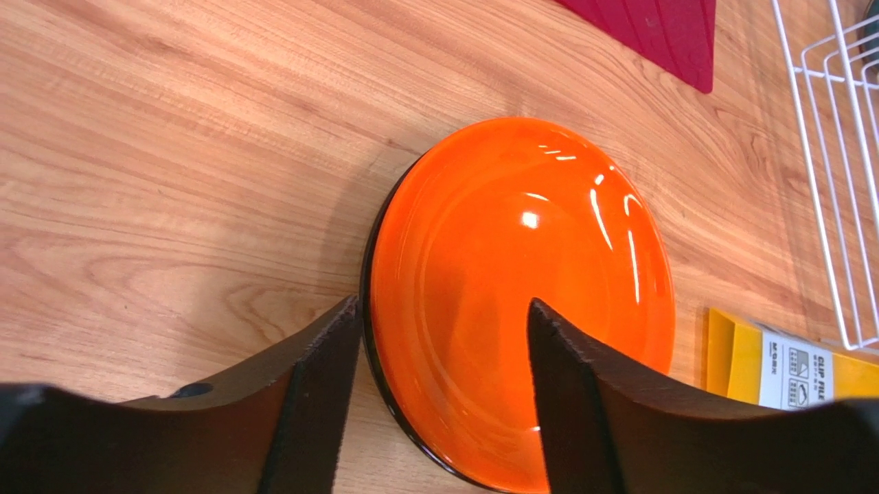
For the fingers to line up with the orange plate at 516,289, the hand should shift 32 millimetres right.
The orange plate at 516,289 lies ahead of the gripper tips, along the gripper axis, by 32 millimetres.
